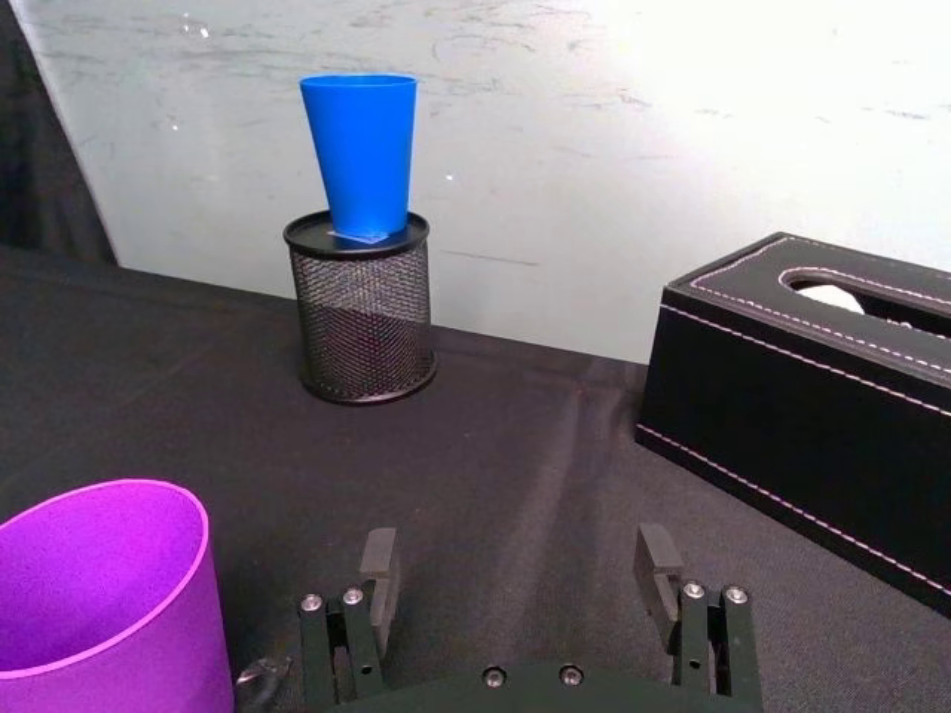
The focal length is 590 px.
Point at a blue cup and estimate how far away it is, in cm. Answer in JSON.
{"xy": [358, 112], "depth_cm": 29.4}
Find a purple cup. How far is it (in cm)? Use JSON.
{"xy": [110, 612], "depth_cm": 18.9}
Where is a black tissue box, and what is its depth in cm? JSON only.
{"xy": [807, 404], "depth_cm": 24.7}
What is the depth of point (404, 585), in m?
0.244
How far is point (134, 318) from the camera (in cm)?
45.2
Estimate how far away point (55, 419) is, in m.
0.340
